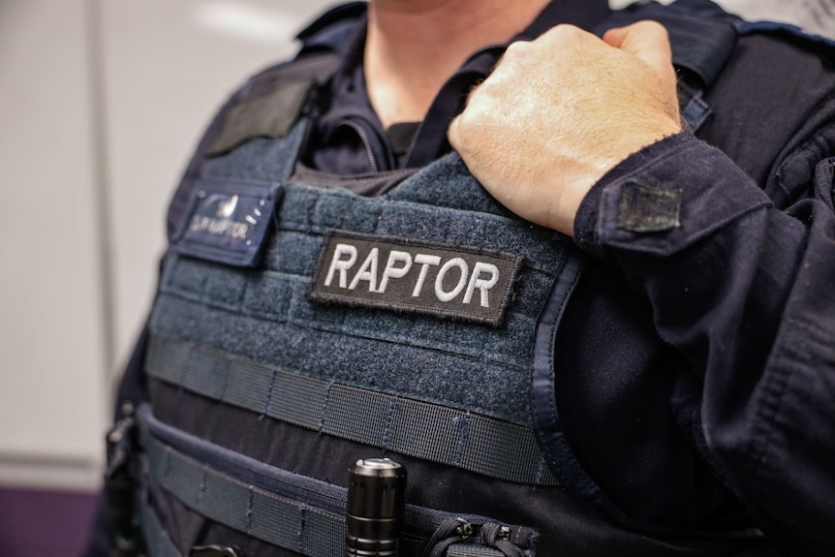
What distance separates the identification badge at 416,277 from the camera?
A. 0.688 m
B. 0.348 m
A
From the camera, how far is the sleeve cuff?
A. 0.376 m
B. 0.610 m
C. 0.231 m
B
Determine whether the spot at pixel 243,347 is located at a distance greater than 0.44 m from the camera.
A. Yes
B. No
A
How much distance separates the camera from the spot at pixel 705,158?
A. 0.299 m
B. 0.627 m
B
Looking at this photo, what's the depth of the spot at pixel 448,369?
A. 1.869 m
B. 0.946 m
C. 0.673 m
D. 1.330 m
C
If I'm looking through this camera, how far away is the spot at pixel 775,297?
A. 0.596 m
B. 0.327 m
A
